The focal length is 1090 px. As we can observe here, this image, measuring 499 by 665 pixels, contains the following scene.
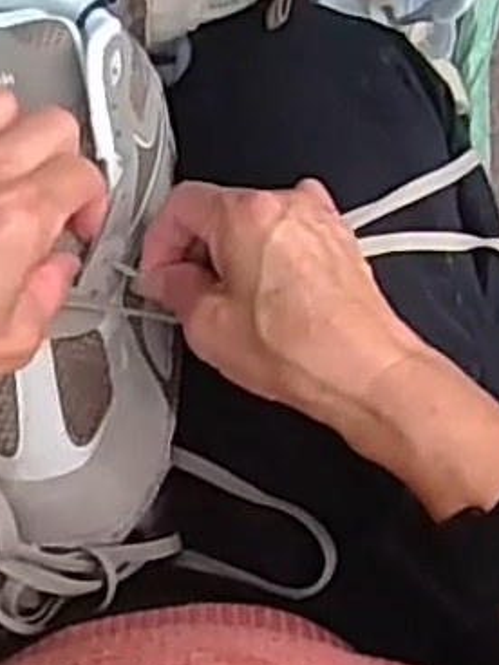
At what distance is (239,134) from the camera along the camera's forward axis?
1.778ft

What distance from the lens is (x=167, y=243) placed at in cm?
45.2

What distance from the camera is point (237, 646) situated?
1.207 feet

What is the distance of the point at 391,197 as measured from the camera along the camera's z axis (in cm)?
47.0

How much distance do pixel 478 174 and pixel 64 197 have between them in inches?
9.21

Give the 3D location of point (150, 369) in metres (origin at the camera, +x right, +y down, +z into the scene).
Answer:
(-0.042, 0.016, 0.488)

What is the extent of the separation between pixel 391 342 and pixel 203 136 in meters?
0.21

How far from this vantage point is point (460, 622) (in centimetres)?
44.6

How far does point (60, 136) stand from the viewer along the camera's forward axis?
0.42 meters

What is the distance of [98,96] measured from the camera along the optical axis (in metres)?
0.44

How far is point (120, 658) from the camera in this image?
363 mm

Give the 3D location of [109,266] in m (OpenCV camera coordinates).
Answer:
(-0.058, -0.028, 0.463)

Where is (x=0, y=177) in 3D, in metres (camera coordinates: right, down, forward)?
(-0.088, -0.056, 0.396)

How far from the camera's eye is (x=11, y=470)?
0.45 metres
